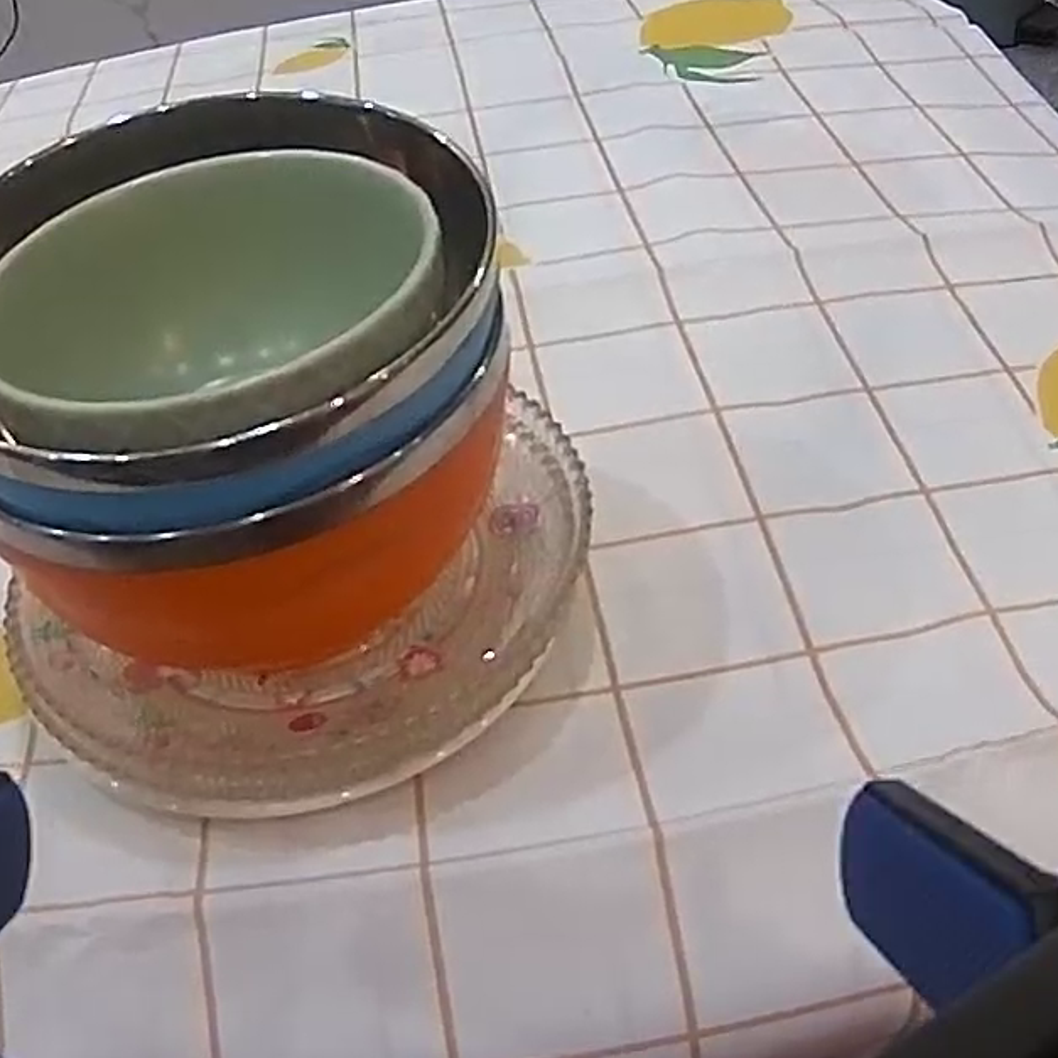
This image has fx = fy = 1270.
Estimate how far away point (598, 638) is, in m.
0.31
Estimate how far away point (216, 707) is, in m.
0.28
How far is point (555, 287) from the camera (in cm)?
43.7
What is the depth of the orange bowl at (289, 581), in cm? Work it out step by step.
True size ≈ 8.7 cm
Edge pixels: (96, 640), (492, 490)
Apparent size = √((492 - 96)² + (640 - 490)²) = 423 px
Depth = focal length × true size / apparent size = 1270 × 8.7 / 423 = 26.1 cm
